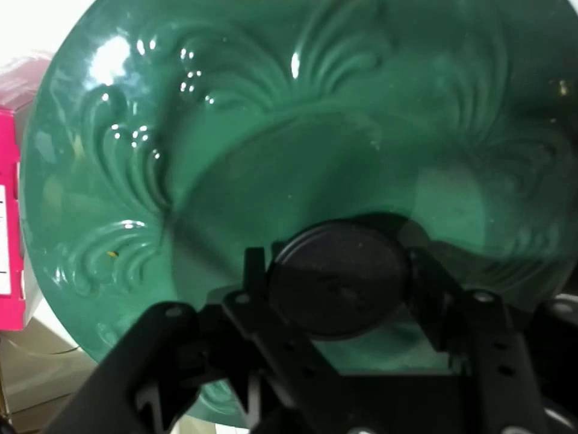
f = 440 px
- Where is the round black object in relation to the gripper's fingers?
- It is held between the gripper's black fingers.
- depth of the spot at <29, 314>
- Its depth is about 23.5 centimetres.
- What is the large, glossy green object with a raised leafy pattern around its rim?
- It is a decorative plate or shallow dish.
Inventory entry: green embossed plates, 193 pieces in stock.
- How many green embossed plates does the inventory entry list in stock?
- The entry lists 193 pieces in stock.
- Tell me how far into the scene the spot at <425, 400> sits, measured from the camera.
- The depth is 9.0 centimetres.
- Is distance camera to the lid near <260, 169> smaller than 31 centimetres? Return a boolean.
- True
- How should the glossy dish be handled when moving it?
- Gently, keeping it level, as it may chip.
